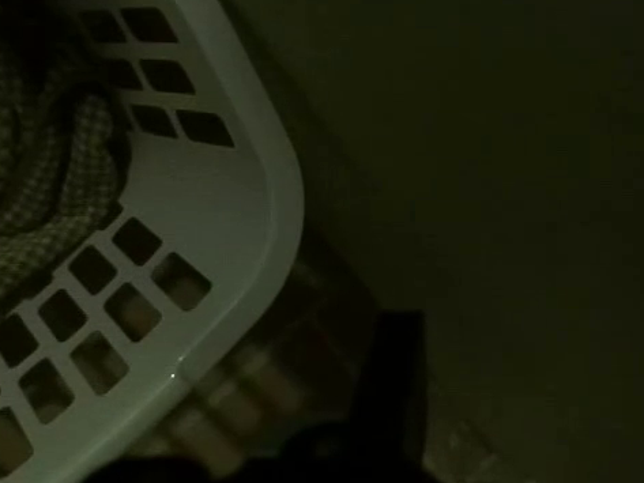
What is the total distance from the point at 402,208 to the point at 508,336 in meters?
0.10

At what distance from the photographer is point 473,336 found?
67.2 centimetres

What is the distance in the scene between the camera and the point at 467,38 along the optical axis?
1.064ft

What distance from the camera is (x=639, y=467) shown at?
22.15 inches

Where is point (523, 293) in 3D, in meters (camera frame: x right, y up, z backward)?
(0.101, -0.026, -0.494)

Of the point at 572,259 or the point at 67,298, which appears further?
the point at 67,298

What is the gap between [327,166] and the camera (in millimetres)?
641

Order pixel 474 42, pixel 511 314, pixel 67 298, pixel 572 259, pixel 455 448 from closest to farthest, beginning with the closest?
pixel 474 42 → pixel 572 259 → pixel 511 314 → pixel 67 298 → pixel 455 448

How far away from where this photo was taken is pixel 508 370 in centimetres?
66.5

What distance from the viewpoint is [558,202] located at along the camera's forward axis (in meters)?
0.36

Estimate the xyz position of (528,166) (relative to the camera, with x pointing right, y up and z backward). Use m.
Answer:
(0.076, 0.028, -0.360)

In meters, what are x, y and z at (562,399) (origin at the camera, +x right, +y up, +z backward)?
(0.148, -0.098, -0.601)

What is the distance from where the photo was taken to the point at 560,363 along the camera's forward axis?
0.53 m

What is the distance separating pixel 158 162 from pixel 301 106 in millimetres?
134

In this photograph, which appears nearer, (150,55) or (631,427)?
(631,427)

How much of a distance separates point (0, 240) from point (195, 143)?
0.15 meters

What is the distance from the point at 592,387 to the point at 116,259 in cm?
31.9

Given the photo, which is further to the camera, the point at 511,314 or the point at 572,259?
the point at 511,314

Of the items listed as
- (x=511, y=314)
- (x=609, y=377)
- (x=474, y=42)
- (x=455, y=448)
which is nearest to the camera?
(x=474, y=42)

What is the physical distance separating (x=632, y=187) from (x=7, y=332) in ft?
1.60

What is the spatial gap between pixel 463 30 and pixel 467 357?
1.476ft

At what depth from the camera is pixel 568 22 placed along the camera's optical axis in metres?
0.26

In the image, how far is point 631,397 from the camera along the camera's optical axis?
475 mm
